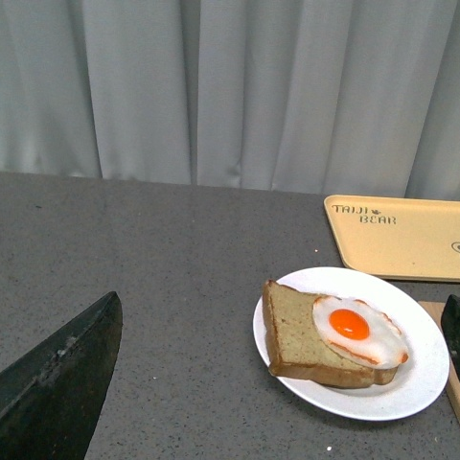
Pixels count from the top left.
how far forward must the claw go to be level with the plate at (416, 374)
17.9cm

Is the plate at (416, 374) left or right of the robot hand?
right

